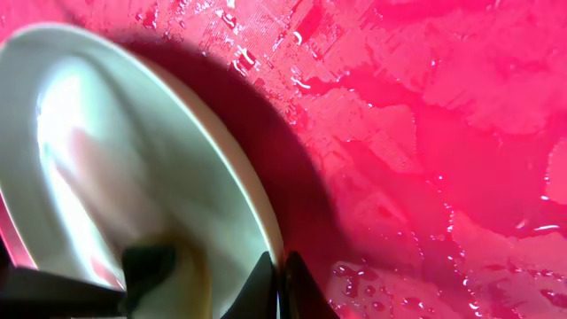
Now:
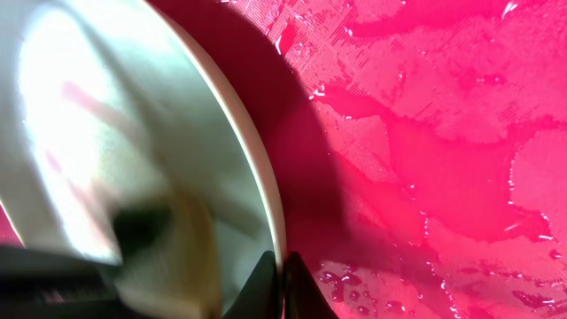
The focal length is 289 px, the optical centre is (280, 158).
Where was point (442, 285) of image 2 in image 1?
[464, 282]
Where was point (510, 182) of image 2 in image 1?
[546, 176]
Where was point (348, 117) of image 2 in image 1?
[373, 105]
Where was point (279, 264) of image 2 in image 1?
on the gripper
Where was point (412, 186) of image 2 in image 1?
[440, 177]
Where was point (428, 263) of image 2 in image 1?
[450, 258]
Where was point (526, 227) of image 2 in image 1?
[560, 223]
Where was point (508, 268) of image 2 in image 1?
[537, 265]
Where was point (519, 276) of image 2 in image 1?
[548, 274]
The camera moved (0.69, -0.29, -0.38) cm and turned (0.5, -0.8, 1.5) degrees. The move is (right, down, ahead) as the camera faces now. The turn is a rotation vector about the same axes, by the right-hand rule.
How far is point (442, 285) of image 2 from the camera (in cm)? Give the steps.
Match in image 1: (464, 282)
Lens distortion: small
Without the rotation = (464, 282) rotated by (-0.5, 0.8, -1.5) degrees = (474, 281)
Disparity in x = 474 - 442 = 32 px
Pixels from centre = 474 - 280 = 194 px
Depth = (focal length * move right - pixels from centre * move ahead) / disparity = (289 * 0.69 - 194 * (-0.38)) / 32 = (199.41 - (-73.72)) / 32 = 273.13 / 32 = 8.5 cm
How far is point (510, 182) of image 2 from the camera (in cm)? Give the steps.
Match in image 1: (546, 176)
Lens distortion: small
Without the rotation = (546, 176) rotated by (-0.5, 0.8, -1.5) degrees = (554, 172)
Disparity in x = 554 - 510 = 44 px
Pixels from centre = 554 - 280 = 274 px
Depth = (focal length * move right - pixels from centre * move ahead) / disparity = (289 * 0.69 - 274 * (-0.38)) / 44 = (199.41 - (-104.12)) / 44 = 303.53 / 44 = 6.9 cm
